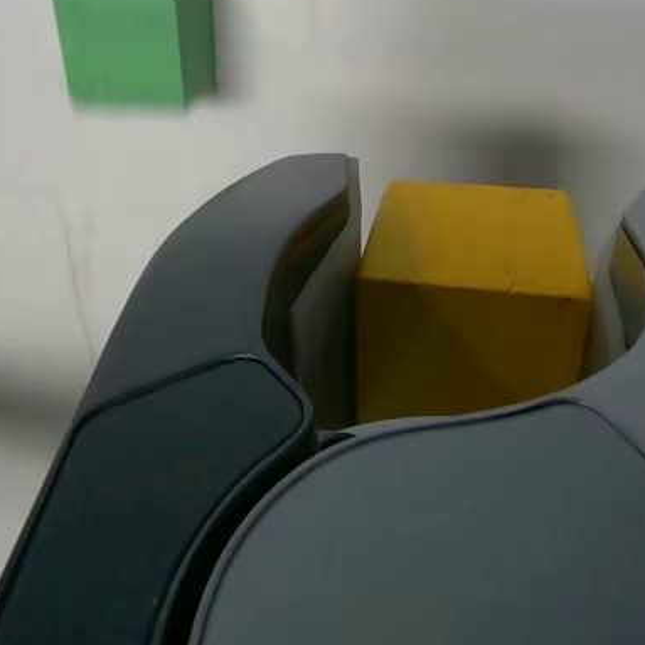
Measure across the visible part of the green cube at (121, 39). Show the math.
Real size ~ 5.4 cm
Opposite edges: (59, 39), (214, 39)
Size in pixels = 214 - 59 = 155 px
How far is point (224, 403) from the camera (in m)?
0.073
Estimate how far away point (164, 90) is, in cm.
21.6
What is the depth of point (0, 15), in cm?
24.9
